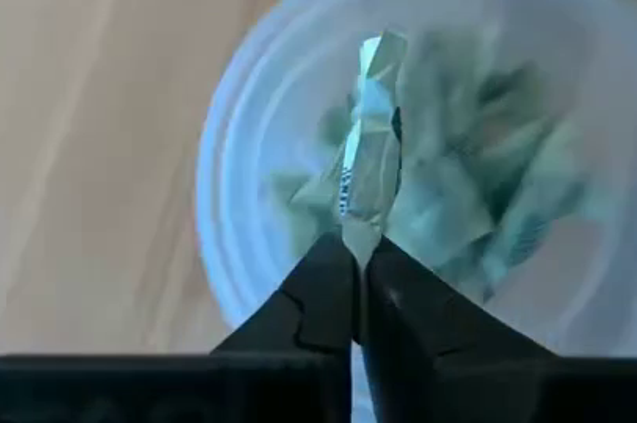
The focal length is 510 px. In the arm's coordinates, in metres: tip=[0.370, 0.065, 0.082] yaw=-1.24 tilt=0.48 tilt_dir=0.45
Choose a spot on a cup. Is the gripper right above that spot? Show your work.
Cup: at (245, 132)
Going straight down, the gripper lands at: (352, 246)
Error right in the image ~ -0.040 m
Error up in the image ~ 0.043 m
Image right, in the arm's axes = (cos(yaw), sin(yaw)) = (cos(-1.24), sin(-1.24)) = (0.325, -0.946)
Image up, in the arm's axes = (-sin(yaw), cos(yaw)) = (0.946, 0.325)
Move = error right * image right + error up * image up = -0.040 * (0.325, -0.946) + 0.043 * (0.946, 0.325) = (0.028, 0.052) m
New position = tip + move = (0.370, 0.065) + (0.028, 0.052) = (0.398, 0.117) m
Distance to move = sqrt(0.028**2 + 0.052**2) = 0.059 m
Lined up (within 0.02 m)? 0.059 >= 0.02, so no
